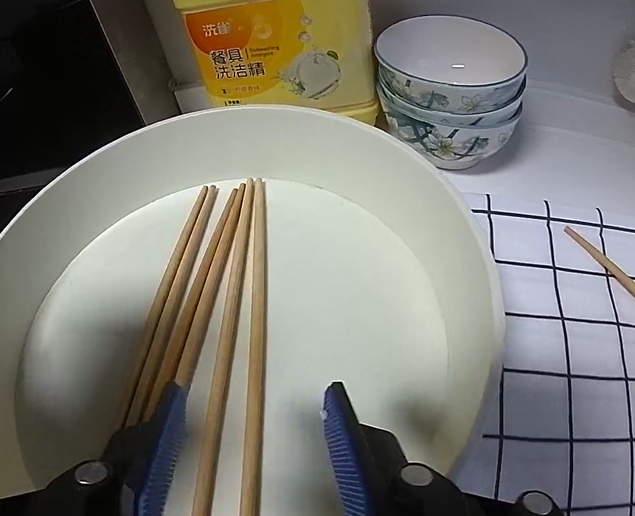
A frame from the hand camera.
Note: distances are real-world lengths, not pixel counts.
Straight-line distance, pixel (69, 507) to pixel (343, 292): 0.19 m.
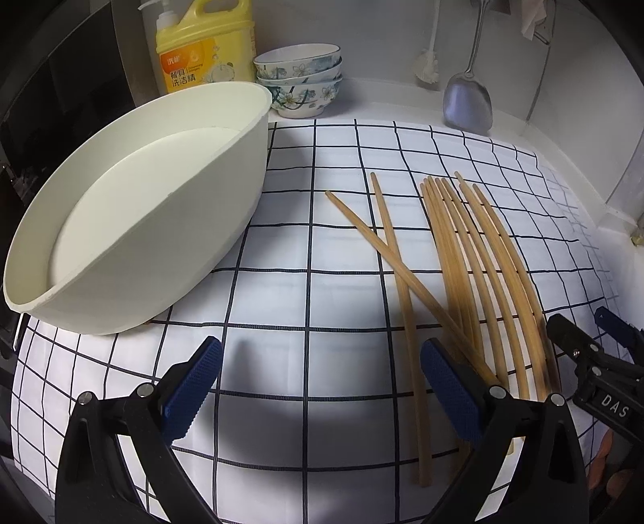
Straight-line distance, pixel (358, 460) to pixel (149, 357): 0.14 m.
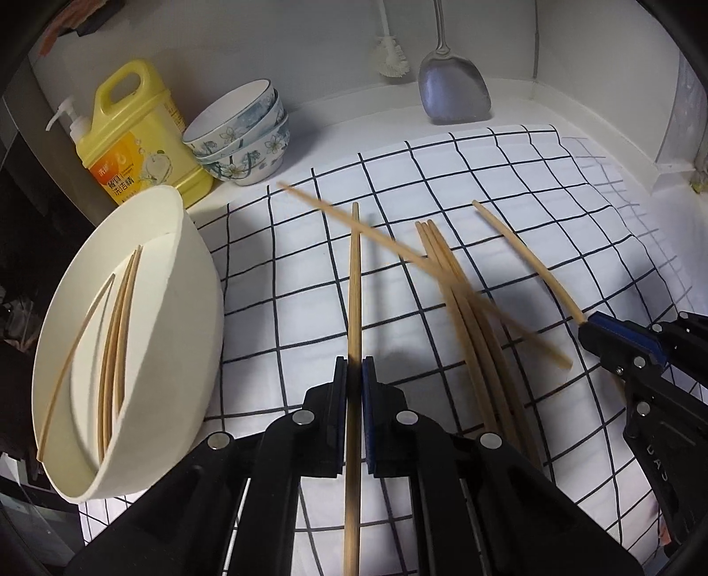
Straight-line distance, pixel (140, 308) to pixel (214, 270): 0.10 m.
